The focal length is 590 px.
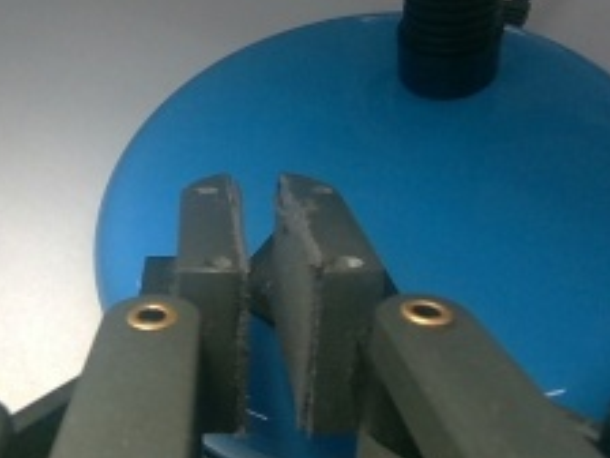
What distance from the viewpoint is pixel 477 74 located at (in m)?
0.15

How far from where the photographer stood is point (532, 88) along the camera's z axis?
154mm

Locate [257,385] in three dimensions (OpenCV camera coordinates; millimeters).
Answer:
(-9, 30, 113)

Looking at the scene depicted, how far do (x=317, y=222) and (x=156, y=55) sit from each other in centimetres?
15.6

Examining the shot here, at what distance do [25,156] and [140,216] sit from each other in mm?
80

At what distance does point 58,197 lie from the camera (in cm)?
18.0

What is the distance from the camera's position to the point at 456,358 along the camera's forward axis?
0.07m

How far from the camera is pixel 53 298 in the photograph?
157mm

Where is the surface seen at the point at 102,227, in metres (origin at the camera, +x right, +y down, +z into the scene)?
(-0.051, 0.000, 0.143)

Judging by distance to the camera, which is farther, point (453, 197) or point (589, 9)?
point (589, 9)

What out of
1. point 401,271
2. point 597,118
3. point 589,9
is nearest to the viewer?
point 401,271

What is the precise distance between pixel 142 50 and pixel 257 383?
0.16 meters

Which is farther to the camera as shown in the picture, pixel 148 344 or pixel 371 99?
pixel 371 99

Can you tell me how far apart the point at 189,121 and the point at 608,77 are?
10.4 centimetres

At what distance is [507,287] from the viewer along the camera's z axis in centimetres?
12.3

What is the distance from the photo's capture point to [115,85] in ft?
0.69

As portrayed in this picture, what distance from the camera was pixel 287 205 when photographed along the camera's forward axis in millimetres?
98

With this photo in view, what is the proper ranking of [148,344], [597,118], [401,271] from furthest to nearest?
[597,118], [401,271], [148,344]

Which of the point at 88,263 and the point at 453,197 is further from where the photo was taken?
the point at 88,263

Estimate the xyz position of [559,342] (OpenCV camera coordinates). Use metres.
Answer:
(0.046, 0.021, 0.117)

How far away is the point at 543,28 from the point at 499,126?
0.249 feet

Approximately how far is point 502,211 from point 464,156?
1.7 centimetres

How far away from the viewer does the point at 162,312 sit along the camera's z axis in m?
0.07
